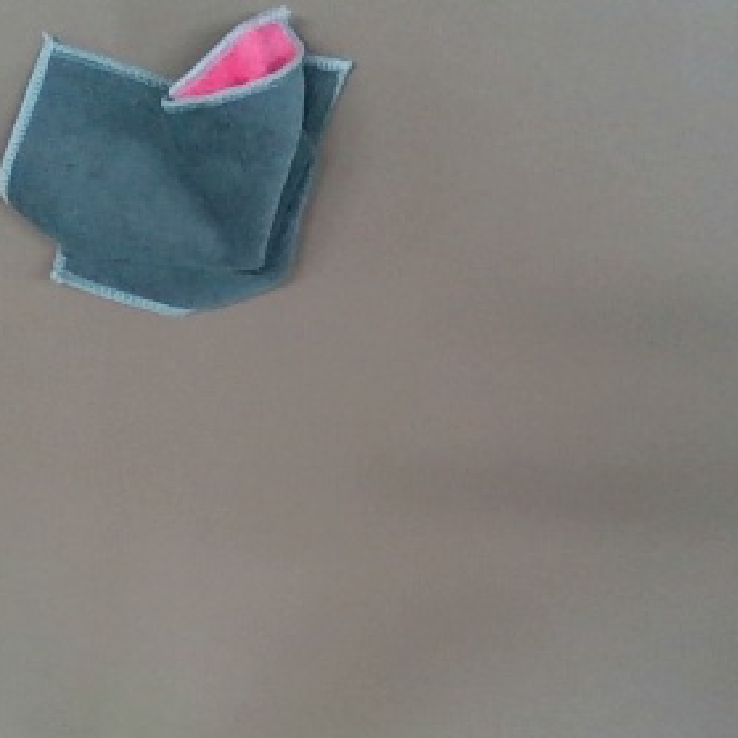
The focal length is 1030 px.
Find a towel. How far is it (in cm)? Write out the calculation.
Position in the image: (165, 183)
Endpoints: (21, 104), (311, 188)
Size in the image = √((311 - 21)² + (188 - 104)²) = 302 px
Physical size ≈ 15.7 cm
Depth = focal length · physical size / size in the image = 1030 · 15.7 / 302 = 53.5 cm
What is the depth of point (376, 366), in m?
0.595
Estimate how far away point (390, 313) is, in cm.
58.3
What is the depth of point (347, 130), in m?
0.543
